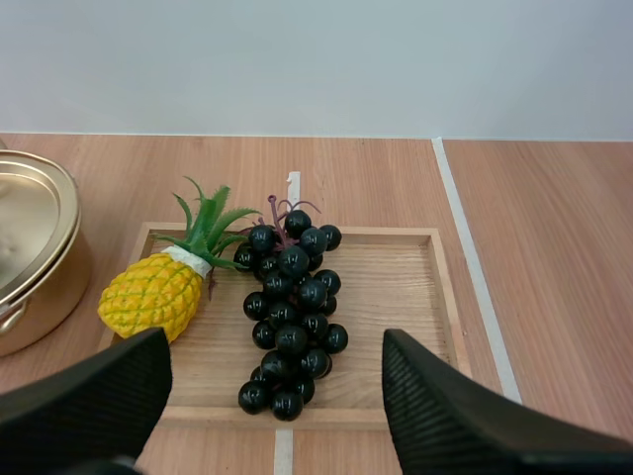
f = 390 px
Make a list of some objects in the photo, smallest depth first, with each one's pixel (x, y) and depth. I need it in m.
1. gold metal pot: [45, 259]; 0.251 m
2. yellow toy pineapple: [163, 289]; 0.254 m
3. black grape bunch: [292, 311]; 0.257 m
4. wooden tray: [391, 277]; 0.326 m

